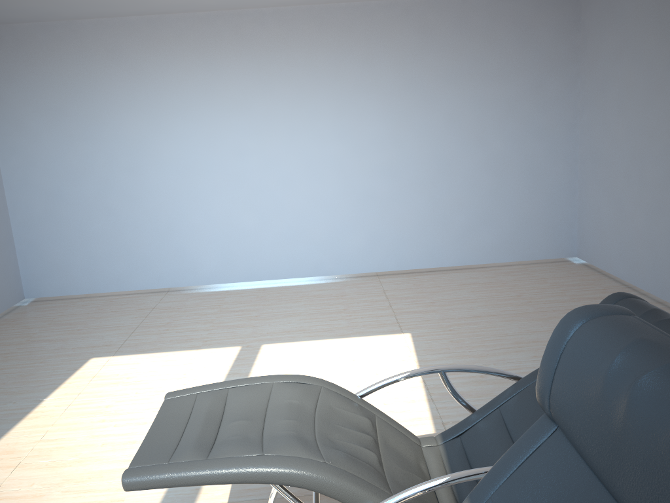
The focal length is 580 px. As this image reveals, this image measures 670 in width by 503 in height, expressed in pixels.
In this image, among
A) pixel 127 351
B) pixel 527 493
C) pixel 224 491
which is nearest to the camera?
pixel 527 493

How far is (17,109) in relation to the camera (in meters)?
6.10

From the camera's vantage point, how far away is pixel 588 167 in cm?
623

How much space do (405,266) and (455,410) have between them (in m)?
3.26

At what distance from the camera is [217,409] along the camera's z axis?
2216 millimetres

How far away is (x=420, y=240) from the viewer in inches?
259

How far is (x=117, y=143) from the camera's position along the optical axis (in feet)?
20.4

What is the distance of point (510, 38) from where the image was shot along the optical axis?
242 inches

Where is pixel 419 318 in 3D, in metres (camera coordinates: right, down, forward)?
(0.74, 0.59, 5.11)

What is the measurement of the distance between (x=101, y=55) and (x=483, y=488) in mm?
5973

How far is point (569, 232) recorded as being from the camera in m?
6.62

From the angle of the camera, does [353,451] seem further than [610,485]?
Yes

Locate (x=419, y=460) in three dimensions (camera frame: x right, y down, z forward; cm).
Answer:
(34, 84, 235)

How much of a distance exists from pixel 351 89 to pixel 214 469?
199 inches

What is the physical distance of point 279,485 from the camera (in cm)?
180

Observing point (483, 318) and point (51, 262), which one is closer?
point (483, 318)

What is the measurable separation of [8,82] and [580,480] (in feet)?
21.6

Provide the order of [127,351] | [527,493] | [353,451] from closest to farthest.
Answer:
[527,493] → [353,451] → [127,351]

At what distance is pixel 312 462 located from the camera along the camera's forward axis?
71.5 inches

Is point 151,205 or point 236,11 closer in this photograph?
point 236,11

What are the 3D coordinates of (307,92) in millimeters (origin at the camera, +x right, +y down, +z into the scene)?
(-289, -1698, 6183)

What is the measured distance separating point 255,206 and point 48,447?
11.6ft

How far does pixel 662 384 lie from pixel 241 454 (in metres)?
1.27
